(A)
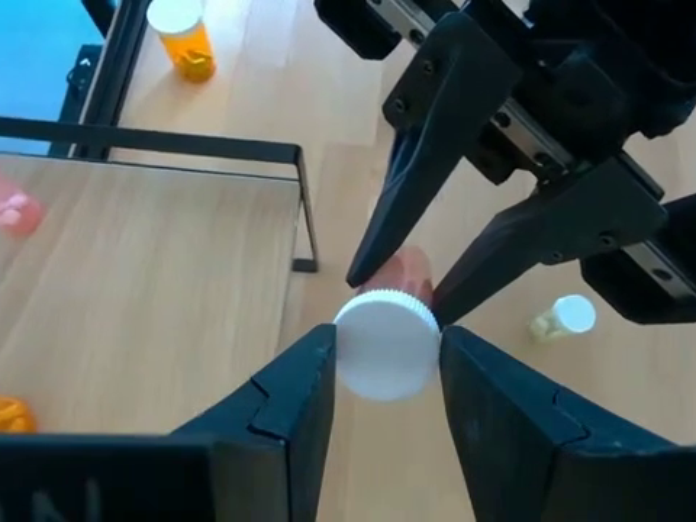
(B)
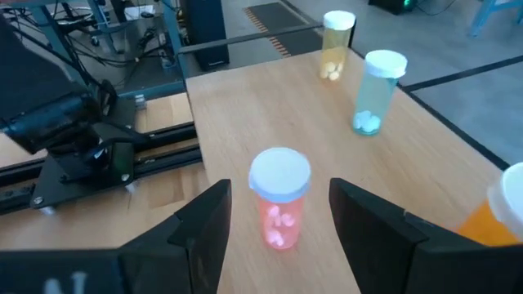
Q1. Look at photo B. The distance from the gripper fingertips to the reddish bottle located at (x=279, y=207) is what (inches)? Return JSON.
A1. {"result_in": 0.7}

